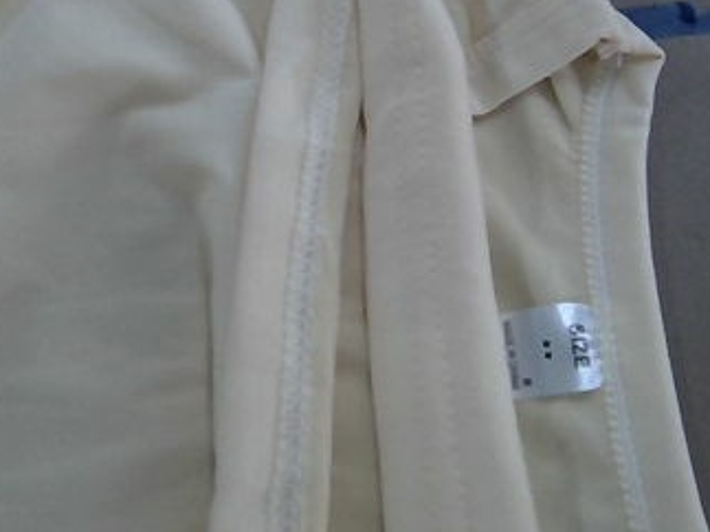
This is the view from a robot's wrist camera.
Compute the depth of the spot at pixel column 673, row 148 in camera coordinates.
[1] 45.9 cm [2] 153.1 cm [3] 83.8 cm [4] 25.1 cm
[4] 25.1 cm

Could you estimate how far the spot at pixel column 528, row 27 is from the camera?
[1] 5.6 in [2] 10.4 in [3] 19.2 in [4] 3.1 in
[2] 10.4 in

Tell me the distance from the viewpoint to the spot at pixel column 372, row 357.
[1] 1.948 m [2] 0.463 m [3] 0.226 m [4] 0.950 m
[3] 0.226 m

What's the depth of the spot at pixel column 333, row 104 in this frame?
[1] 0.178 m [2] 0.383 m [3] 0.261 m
[3] 0.261 m

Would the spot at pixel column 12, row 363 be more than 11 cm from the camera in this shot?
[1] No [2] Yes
[2] Yes

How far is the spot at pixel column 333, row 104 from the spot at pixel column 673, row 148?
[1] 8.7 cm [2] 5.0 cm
[1] 8.7 cm

